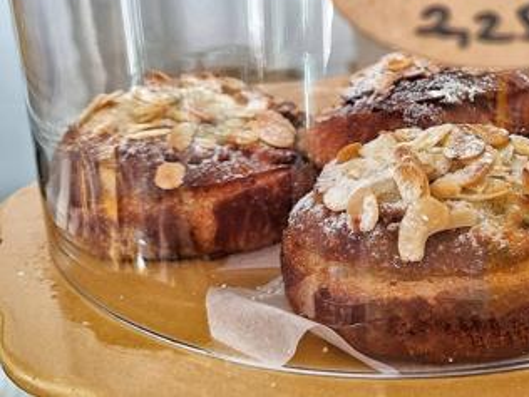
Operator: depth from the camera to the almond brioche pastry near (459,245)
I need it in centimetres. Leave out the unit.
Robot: 32.0
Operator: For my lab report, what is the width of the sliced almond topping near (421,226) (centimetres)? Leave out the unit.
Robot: 0.9
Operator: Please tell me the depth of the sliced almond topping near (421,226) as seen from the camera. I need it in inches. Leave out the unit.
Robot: 12.5
